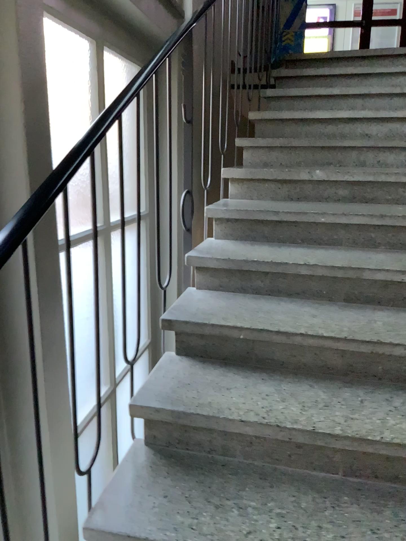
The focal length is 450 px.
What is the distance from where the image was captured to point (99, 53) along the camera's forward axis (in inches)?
76.6

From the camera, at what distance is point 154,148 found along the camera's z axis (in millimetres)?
2727

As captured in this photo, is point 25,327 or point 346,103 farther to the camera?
point 346,103

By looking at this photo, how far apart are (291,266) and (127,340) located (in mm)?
1101

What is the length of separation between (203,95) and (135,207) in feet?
2.28

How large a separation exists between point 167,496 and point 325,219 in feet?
4.53

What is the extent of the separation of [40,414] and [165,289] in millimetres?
1796

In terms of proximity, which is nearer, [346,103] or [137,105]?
[137,105]

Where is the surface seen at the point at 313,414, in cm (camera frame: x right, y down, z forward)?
(33, 45, 135)

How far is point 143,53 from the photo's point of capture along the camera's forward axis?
231cm

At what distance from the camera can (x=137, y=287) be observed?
2748 millimetres

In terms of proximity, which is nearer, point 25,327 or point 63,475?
point 25,327

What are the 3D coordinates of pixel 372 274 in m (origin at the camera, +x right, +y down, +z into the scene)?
(0.66, 0.04, 1.76)

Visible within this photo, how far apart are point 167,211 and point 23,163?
1.68 meters

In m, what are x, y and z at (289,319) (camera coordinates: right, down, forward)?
(0.32, 0.20, 1.66)

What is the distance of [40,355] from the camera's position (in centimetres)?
133

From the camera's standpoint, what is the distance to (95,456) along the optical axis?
5.22ft

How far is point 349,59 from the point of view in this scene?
3.39 metres

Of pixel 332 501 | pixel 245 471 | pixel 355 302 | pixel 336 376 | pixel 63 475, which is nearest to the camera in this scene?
pixel 332 501

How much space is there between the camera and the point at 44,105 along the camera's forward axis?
49.6 inches

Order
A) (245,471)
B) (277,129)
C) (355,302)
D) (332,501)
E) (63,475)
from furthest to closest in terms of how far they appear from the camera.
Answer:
1. (277,129)
2. (355,302)
3. (63,475)
4. (245,471)
5. (332,501)

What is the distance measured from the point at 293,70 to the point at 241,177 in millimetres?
1479

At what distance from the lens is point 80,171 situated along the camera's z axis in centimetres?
167
